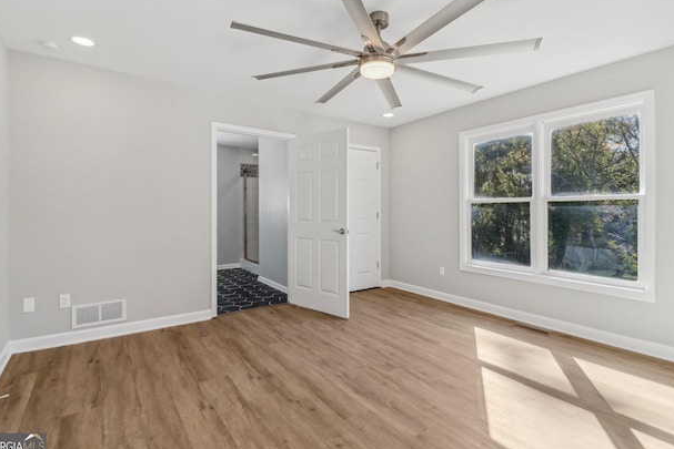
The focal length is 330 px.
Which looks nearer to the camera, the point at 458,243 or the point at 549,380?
the point at 549,380

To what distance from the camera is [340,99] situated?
3.97 metres

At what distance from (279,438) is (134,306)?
7.64ft

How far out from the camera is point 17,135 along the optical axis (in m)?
2.75

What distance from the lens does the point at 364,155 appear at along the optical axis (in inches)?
201

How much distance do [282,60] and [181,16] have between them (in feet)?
2.96

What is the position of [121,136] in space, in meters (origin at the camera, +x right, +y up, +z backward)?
(-2.15, 0.88, -3.19)

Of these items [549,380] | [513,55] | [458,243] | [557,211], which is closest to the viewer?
[549,380]

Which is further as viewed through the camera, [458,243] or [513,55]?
[458,243]

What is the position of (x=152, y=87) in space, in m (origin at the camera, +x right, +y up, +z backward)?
(-1.93, 1.44, -3.34)

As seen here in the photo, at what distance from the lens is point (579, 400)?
7.16 ft

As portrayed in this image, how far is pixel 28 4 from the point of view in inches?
83.8

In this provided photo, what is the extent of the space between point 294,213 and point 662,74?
12.6 ft

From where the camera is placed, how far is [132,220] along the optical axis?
327cm

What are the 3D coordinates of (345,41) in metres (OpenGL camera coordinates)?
(0.07, 1.48, -2.60)

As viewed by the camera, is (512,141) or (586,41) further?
(512,141)

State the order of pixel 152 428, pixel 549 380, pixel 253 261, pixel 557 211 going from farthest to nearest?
pixel 253 261 → pixel 557 211 → pixel 549 380 → pixel 152 428

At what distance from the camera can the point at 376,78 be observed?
2.24 meters

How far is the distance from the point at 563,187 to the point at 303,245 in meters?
3.01

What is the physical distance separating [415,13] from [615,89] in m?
2.20

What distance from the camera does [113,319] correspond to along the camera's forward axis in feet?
10.4

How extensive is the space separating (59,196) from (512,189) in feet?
15.6

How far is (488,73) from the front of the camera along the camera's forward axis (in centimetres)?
326
